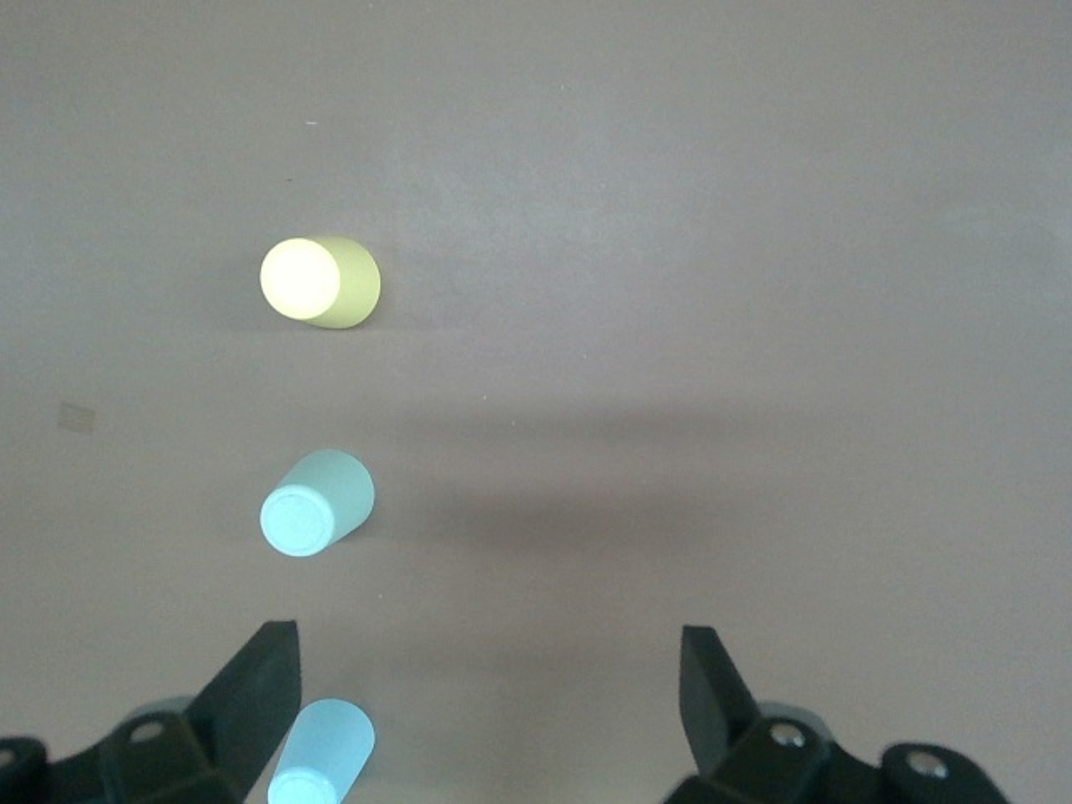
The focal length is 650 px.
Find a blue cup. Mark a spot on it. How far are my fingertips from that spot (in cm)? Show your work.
Where the fingertips would meet: at (497, 640), depth ≈ 16.4 cm
Blue cup: at (322, 501), depth ≈ 48.1 cm
Forward = object depth - fingertip depth = 48.1 - 16.4 = 31.7 cm
Right of the fingertips ≈ -15.1 cm
Down from the fingertips ≈ 1.2 cm
Distance = sqrt(forward^2 + right^2 + down^2) = sqrt(31.7^2 + (-15.1)^2 + 1.2^2) = 35.1 cm
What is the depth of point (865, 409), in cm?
55.3
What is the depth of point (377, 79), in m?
0.515
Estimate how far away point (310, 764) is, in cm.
52.0
